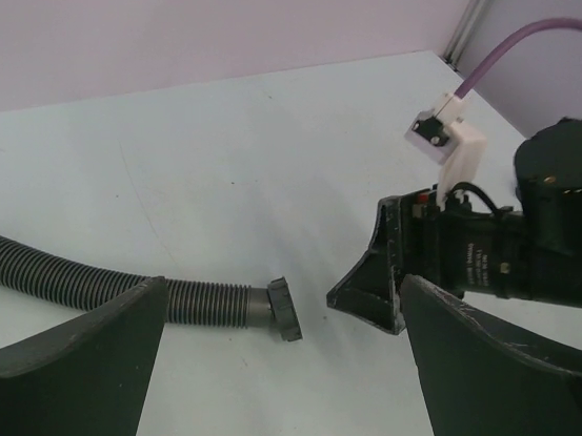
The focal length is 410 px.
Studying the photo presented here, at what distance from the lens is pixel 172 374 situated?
391 mm

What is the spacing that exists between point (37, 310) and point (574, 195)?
457 mm

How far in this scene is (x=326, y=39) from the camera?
73.9 centimetres

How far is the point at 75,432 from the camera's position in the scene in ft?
0.276

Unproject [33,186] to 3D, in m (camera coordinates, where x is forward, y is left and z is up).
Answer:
(0.495, 0.315, 0.039)

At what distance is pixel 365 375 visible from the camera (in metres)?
0.428

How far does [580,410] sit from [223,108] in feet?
2.110

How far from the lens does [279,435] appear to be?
0.376 meters

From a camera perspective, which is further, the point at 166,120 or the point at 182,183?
the point at 166,120

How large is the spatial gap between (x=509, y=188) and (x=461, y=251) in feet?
1.455

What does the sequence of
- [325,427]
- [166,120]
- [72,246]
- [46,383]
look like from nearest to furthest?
[46,383]
[325,427]
[72,246]
[166,120]

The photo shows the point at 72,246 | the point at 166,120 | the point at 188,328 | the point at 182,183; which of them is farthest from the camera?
the point at 166,120

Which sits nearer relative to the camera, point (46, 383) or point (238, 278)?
point (46, 383)

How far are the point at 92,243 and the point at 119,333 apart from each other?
398mm

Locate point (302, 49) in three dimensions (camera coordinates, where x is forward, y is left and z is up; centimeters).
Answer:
(73.0, -1.9, 29.7)

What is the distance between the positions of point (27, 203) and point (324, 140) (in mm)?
413

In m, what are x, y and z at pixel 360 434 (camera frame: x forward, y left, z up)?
(0.392, -0.067, -0.210)

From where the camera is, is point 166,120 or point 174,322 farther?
point 166,120

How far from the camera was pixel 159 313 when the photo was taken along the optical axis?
143 mm

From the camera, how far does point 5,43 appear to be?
0.508 m

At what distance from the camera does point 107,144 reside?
0.560 metres

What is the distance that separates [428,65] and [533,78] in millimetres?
194

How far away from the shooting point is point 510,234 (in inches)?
10.20
